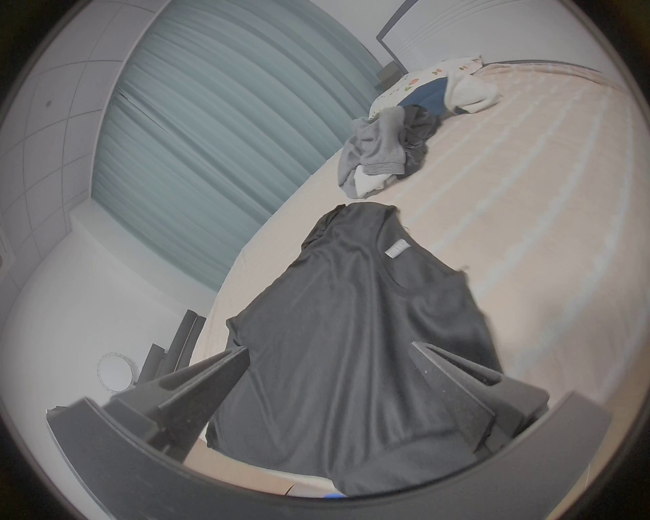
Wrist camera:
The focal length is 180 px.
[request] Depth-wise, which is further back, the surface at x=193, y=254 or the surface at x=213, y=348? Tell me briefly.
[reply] Probably the surface at x=193, y=254.
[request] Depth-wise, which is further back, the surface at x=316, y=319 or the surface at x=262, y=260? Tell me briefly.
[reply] Probably the surface at x=262, y=260.
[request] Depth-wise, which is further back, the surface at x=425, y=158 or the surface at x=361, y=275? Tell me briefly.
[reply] Probably the surface at x=425, y=158.
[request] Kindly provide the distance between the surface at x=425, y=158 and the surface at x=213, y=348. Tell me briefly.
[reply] 90.1 cm
